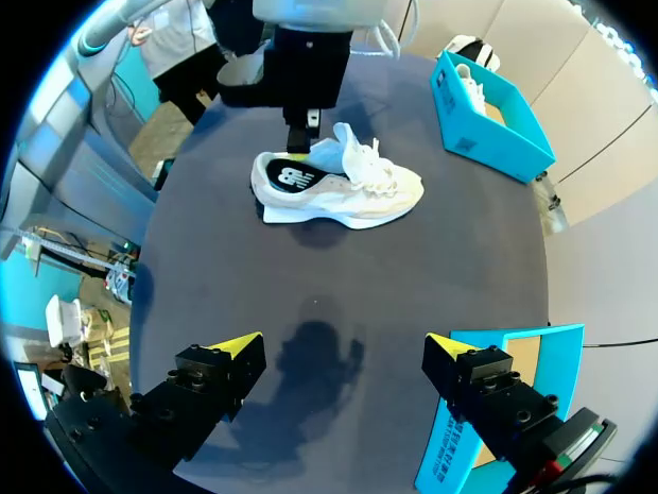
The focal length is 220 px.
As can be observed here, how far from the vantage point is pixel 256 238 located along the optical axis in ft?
1.236

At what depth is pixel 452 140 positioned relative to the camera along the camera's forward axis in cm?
42.0

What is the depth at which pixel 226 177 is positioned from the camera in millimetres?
411

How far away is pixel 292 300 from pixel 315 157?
22.8 centimetres

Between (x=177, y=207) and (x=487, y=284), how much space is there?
0.660m

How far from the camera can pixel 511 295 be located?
0.355m

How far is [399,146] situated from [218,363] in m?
0.502

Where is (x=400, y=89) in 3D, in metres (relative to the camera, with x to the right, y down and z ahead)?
(0.199, -0.466, 0.514)

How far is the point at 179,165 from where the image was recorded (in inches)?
16.65

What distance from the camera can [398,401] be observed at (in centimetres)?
30.2

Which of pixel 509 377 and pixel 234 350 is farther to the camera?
pixel 234 350

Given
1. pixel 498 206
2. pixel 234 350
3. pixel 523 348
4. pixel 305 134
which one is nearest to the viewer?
pixel 234 350

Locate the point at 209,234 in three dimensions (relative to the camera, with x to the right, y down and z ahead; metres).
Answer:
(-0.225, -0.026, 0.377)

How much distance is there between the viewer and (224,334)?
0.329 meters

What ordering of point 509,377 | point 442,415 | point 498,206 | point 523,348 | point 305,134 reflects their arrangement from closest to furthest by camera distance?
point 509,377 < point 305,134 < point 523,348 < point 442,415 < point 498,206

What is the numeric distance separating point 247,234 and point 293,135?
237 millimetres

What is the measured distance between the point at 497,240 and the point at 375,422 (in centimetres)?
44.3

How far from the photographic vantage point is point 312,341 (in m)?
0.332

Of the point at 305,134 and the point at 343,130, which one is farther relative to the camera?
the point at 343,130

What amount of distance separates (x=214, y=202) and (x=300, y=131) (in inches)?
11.46

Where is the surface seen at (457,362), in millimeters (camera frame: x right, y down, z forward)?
(54, 49, 74)

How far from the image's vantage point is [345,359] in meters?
0.324

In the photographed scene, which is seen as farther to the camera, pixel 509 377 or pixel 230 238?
pixel 230 238
